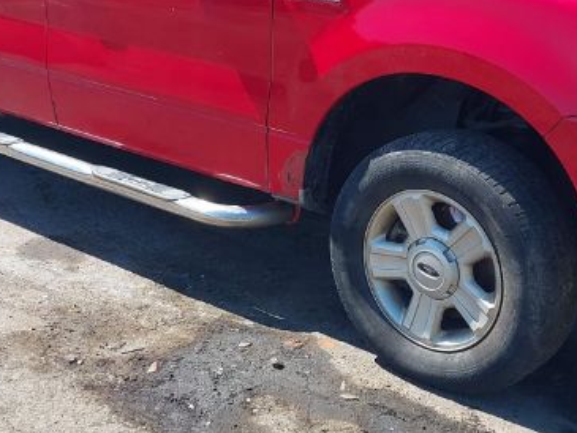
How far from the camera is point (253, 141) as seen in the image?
4.01 metres

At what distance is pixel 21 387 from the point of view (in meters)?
3.79

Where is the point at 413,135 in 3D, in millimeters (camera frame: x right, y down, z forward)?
(430, -280, 3704)

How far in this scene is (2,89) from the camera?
496cm

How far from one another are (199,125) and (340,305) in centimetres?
96

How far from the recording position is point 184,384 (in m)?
3.80

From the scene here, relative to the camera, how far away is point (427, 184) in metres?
3.52

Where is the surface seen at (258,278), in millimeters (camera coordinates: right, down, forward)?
(-126, 263, 4694)

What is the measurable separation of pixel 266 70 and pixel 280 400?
1.15m

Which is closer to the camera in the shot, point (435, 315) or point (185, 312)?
point (435, 315)

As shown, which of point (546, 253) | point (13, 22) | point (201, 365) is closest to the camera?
point (546, 253)

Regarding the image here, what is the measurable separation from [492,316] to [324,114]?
2.92 ft

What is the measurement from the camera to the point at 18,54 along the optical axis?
477 cm

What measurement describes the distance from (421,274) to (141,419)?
1027 millimetres

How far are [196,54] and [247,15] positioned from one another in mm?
307

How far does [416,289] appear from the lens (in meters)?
3.69

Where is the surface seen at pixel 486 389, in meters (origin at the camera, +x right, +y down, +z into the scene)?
(0.65, 0.57, 3.61)

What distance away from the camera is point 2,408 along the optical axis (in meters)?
3.66

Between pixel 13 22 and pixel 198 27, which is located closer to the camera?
pixel 198 27

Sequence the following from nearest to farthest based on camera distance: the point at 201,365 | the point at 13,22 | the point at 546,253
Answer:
the point at 546,253 < the point at 201,365 < the point at 13,22

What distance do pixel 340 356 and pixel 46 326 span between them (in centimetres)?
113

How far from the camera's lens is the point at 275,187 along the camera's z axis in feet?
13.2

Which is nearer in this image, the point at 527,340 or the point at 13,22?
the point at 527,340
